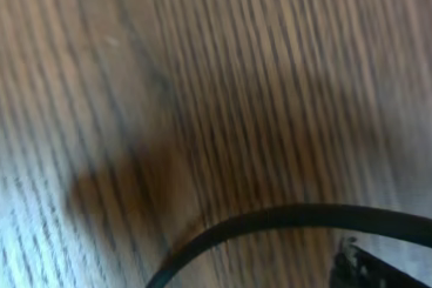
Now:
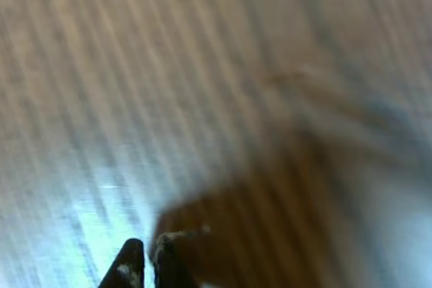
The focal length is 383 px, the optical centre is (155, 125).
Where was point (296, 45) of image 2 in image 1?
[106, 22]
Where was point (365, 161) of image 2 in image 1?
[142, 111]
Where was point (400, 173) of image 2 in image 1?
[163, 121]
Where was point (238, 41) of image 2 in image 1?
[67, 13]
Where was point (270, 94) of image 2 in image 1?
[85, 56]
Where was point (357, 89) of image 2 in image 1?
[142, 59]
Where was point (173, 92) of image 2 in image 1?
[16, 45]
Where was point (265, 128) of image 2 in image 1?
[79, 81]
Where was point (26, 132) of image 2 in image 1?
out of view
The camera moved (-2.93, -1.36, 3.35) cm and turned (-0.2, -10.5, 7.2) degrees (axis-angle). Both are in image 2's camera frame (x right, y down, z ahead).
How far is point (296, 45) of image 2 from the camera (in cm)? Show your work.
Match in image 1: (106, 22)
Lens distortion: small
With the camera's turn undone = (106, 22) rotated by (0.2, 10.5, -7.2) degrees = (164, 24)
Disparity in x = 164 − 296 = -132 px
Pixels from centre = 164 − 155 = 9 px
Depth = (focal length × move right − pixels from centre × move ahead) / disparity = (383 × (-2.93) − 9 × 3.35) / (-132) = (-1122.19 − 30.15) / (-132) = -1152.34 / (-132) = 8.7 cm
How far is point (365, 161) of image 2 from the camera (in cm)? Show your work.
Match in image 1: (142, 111)
Lens distortion: small
With the camera's turn undone = (142, 111) rotated by (0.2, 10.5, -7.2) degrees = (211, 107)
Disparity in x = 211 − 365 = -154 px
Pixels from centre = 211 − 155 = 56 px
Depth = (focal length × move right − pixels from centre × move ahead) / disparity = (383 × (-2.93) − 56 × 3.35) / (-154) = (-1122.19 − 187.6) / (-154) = -1309.79 / (-154) = 8.5 cm
